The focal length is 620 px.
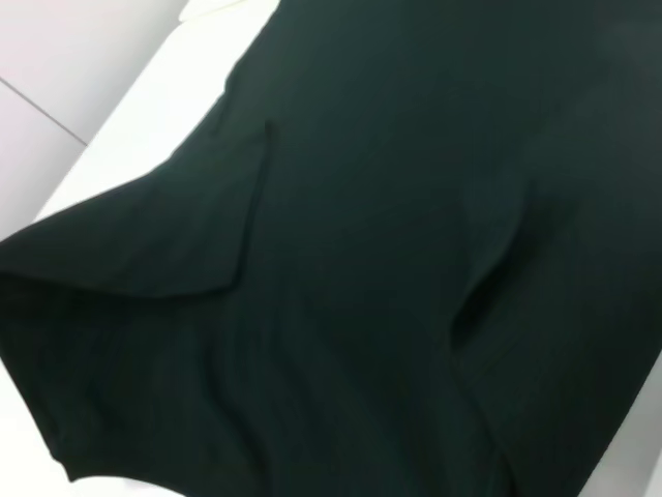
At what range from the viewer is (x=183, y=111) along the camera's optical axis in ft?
2.312

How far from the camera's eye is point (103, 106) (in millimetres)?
930

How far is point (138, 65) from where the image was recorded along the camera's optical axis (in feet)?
3.122

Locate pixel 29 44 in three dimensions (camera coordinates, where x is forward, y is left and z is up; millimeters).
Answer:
(853, 415, 278)

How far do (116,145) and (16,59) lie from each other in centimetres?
21.0

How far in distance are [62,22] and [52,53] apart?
4.6 centimetres

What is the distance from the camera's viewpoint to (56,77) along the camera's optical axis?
0.882 metres

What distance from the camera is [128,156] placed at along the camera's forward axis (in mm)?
732

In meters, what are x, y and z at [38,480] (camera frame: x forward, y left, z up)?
(0.445, 0.210, -0.163)

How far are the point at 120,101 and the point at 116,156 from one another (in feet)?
0.727

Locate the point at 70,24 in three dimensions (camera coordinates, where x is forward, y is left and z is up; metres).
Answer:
(0.883, 0.372, 0.315)

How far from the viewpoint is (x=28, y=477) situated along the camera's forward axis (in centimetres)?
45.6

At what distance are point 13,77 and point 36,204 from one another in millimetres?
174

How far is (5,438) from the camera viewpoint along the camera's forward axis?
1.686 feet

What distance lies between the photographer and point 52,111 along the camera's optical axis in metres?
0.886

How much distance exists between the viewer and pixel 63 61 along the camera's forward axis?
88.5 centimetres
